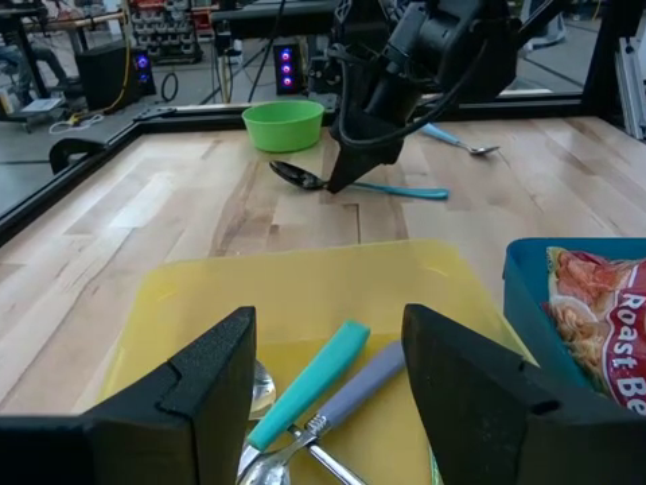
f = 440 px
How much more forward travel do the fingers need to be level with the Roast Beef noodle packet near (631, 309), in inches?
2.6 in.
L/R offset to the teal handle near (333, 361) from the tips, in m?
0.014 m right.
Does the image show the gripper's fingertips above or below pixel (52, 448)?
Above.
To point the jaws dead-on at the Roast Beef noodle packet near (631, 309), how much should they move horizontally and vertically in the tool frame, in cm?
13.4 cm right, 3.2 cm down.
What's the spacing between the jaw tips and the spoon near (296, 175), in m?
0.423 m.
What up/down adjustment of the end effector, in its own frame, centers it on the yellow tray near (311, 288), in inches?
2.4 in down.
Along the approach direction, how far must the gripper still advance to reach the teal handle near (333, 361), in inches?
4.7 in.
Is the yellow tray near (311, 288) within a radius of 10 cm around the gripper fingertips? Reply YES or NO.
NO.
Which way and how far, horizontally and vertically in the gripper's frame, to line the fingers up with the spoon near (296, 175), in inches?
0.2 in left, 1.7 in down.
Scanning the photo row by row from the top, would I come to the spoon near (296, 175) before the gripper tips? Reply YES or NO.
YES.
